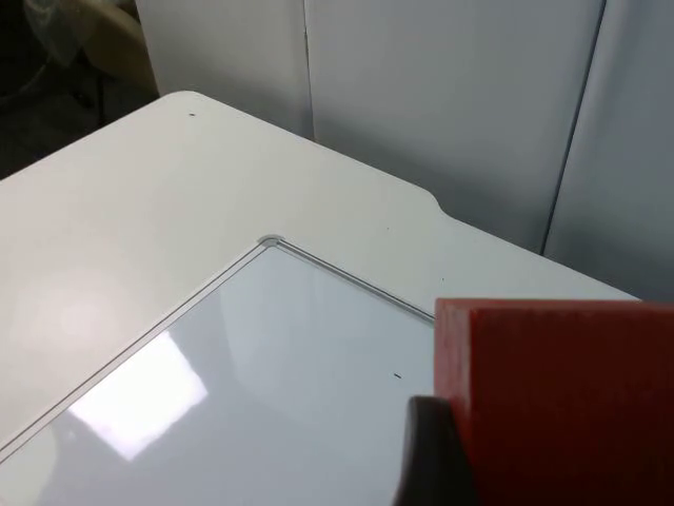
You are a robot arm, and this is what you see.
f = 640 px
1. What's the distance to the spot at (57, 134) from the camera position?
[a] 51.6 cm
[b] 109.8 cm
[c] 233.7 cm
[c]
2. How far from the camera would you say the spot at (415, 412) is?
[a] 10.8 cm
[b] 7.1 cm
[a]
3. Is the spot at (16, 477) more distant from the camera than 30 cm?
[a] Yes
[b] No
[a]
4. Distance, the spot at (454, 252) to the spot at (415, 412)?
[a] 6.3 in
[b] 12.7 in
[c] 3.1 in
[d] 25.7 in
[d]
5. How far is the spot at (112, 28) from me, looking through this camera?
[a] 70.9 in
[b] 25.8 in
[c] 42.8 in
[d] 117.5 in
[a]
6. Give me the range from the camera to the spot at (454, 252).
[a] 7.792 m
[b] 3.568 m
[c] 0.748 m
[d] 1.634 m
[c]
